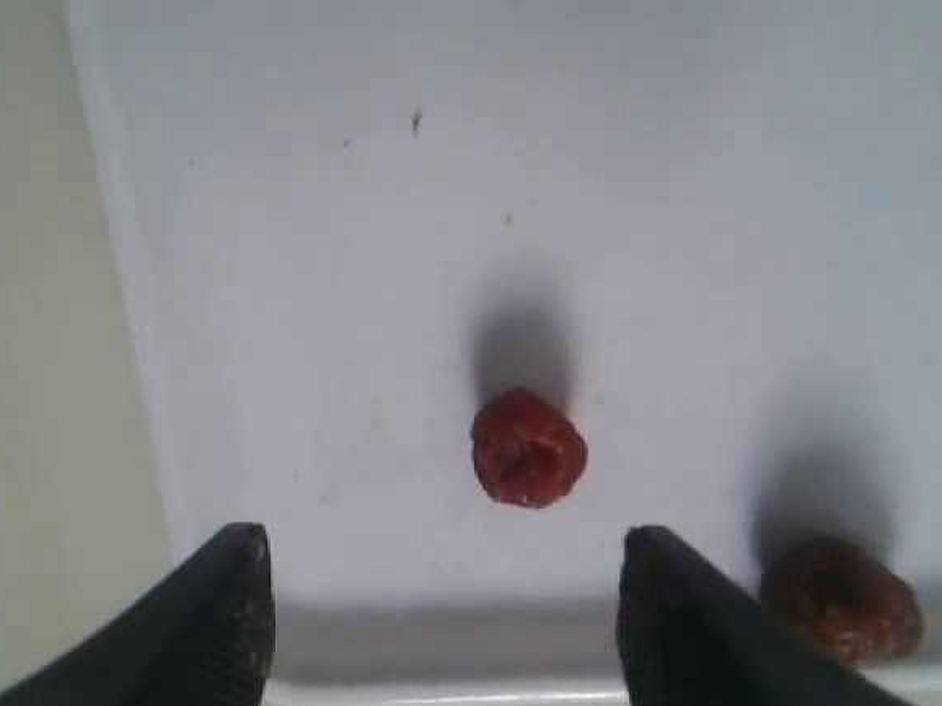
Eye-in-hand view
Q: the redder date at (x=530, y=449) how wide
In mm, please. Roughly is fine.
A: 25 millimeters
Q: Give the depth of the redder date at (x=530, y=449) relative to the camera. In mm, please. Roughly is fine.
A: 166 millimeters
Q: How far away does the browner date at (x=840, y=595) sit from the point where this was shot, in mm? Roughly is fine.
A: 165 millimeters
